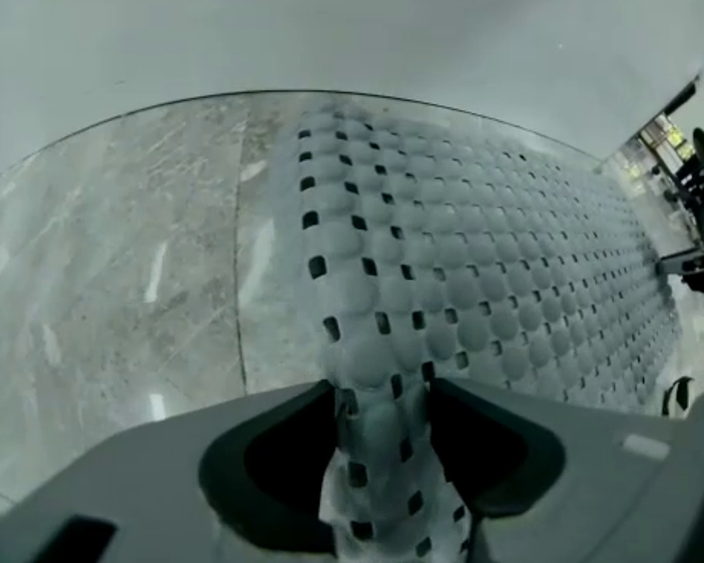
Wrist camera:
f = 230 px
What's the straight distance from pixel column 262, row 198 over to pixel column 195, row 233 (centimetres)?
Roughly 5.0 cm.

Range to pixel column 244, row 276 (centimetres)?
Roughly 13.3 cm.

Along the viewing direction, how far away is pixel column 181, row 222 (centimetres)?
Roughly 13.7 cm.

How far do you reckon pixel column 210, row 139 is from pixel column 254, row 236 (centimetres)?
Roughly 10.6 cm.

Looking at this photo, what's the depth of pixel column 254, row 236 (centimetres)?
Roughly 14.1 cm.

